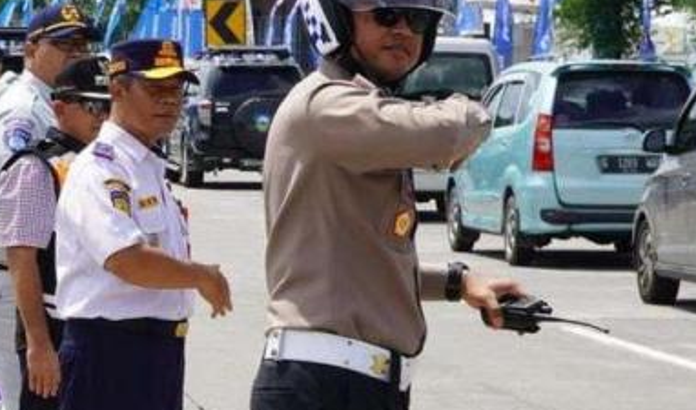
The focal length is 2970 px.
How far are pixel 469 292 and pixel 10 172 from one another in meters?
2.53

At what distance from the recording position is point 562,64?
24.2 m

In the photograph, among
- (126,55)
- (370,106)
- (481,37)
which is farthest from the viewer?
(481,37)

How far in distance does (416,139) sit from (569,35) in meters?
57.7

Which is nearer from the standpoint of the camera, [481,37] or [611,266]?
[611,266]

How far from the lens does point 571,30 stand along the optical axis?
62.8 meters

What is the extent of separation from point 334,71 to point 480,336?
12.4m

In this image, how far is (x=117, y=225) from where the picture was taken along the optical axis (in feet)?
24.6

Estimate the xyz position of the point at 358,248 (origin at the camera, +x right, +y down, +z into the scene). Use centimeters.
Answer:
(2, 9, 610)

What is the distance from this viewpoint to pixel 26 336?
841cm

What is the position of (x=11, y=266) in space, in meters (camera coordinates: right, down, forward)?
(-0.95, 0.18, 8.42)

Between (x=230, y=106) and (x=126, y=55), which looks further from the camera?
(x=230, y=106)

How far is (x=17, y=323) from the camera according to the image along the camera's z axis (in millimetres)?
8851

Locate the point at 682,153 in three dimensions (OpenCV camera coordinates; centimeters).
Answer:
(226, -34, 2013)

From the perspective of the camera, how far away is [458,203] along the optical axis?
26287 mm

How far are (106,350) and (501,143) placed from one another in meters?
17.5

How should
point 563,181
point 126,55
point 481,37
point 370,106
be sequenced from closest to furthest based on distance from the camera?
point 370,106 < point 126,55 < point 563,181 < point 481,37

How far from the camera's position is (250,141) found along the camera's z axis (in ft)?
128

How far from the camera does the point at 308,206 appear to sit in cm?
609

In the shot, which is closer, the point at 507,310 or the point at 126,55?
the point at 507,310

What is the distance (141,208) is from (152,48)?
1.40ft

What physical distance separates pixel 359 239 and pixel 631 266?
18835mm

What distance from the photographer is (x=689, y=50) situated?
173 ft
